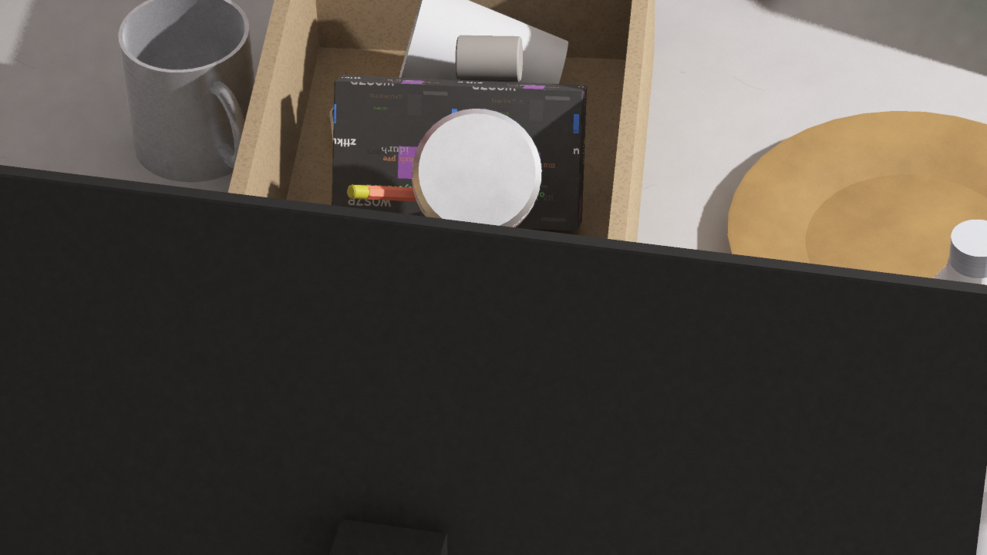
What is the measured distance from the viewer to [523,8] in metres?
2.244

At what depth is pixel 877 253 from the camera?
6.906 ft

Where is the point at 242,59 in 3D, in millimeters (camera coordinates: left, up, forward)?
(175, 152, 2142)

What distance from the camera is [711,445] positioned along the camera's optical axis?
1474 millimetres

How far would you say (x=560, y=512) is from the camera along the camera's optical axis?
1.529 meters

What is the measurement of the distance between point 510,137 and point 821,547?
57.8cm

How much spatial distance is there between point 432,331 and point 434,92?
649 millimetres

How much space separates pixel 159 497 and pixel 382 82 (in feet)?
1.900

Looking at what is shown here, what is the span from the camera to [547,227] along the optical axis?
6.889 feet

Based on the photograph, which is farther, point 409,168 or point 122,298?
point 409,168

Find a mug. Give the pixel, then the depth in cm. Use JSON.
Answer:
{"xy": [191, 102], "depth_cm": 213.5}

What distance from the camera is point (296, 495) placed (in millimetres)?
1562

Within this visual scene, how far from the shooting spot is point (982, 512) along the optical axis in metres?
1.747

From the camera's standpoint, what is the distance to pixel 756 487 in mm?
1487

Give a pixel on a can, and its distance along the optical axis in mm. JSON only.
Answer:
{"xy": [476, 169], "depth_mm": 2015}

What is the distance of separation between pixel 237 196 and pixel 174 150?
29.19 inches

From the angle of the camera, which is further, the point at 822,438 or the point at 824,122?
the point at 824,122

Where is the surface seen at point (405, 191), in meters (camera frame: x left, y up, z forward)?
(0.058, 0.057, 2.039)
